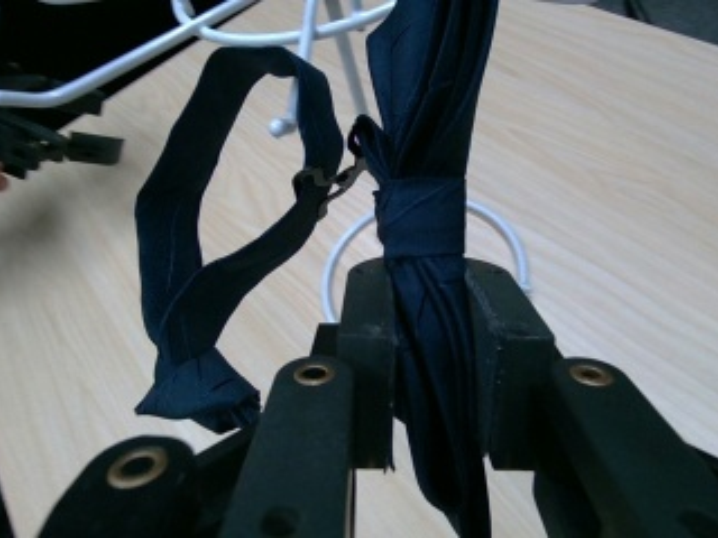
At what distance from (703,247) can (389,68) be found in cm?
29.0

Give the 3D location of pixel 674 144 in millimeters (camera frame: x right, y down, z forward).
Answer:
(226, -89, 336)

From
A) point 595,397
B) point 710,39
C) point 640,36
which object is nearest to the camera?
point 595,397

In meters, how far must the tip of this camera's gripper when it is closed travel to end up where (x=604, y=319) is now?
0.217

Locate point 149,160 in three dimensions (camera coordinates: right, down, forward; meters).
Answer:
(-0.199, -0.104, 0.474)

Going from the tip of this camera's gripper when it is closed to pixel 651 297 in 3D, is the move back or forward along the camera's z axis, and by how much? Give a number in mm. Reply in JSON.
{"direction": "forward", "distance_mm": 170}

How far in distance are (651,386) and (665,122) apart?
20.7cm

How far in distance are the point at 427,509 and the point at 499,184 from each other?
0.732ft

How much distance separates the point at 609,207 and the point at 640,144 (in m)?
0.064

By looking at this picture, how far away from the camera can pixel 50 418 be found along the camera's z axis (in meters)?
0.339

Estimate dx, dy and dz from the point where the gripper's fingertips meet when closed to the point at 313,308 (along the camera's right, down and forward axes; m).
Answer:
(-0.045, 0.020, 0.224)

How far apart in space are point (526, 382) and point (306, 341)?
0.258 metres

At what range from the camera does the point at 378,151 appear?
0.094m

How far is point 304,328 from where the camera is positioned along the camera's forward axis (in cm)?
32.9

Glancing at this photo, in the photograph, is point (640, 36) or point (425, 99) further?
point (640, 36)

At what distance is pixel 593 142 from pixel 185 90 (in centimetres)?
40.9

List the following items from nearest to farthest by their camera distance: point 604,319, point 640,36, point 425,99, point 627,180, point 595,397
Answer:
point 595,397
point 425,99
point 604,319
point 627,180
point 640,36

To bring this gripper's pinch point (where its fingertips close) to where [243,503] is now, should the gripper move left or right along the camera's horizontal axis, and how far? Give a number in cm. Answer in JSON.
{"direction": "left", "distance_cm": 2.6}

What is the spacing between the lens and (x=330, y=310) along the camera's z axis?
32.6cm

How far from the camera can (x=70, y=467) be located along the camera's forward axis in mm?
315

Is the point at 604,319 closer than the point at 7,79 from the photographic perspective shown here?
Yes

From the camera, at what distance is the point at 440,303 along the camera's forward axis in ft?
0.296

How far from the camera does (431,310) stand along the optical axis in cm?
9.0

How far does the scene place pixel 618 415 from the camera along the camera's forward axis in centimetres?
6.1

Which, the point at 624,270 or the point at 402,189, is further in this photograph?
the point at 624,270

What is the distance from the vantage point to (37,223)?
0.458m

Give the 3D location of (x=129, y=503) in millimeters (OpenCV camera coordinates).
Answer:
(-25, 25, 54)
